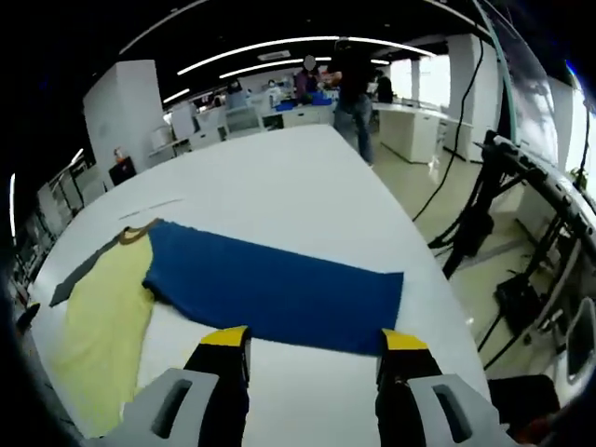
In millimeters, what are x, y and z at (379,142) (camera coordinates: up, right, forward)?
(1744, 1255, 3067)

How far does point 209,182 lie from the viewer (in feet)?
1.497

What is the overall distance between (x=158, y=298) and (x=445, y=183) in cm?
267.3

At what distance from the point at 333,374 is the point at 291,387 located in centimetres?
3.6

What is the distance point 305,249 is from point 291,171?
0.821ft

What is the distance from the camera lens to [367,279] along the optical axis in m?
0.196

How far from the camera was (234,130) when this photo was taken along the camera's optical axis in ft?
6.166

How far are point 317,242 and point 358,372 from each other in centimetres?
16.1

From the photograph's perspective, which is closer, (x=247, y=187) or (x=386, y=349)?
(x=386, y=349)

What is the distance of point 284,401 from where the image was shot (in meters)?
0.116

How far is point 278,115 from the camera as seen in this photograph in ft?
6.202

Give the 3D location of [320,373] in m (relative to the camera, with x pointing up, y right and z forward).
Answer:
(-0.108, 0.009, 0.133)

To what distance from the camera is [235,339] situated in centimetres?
8.5

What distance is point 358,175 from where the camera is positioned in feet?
1.248

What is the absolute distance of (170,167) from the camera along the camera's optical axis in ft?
2.328

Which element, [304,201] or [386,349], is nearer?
[386,349]

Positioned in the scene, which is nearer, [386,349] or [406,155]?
[386,349]

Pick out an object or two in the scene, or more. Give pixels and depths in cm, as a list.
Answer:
- blue sleeve [270, 289]: 19.7 cm
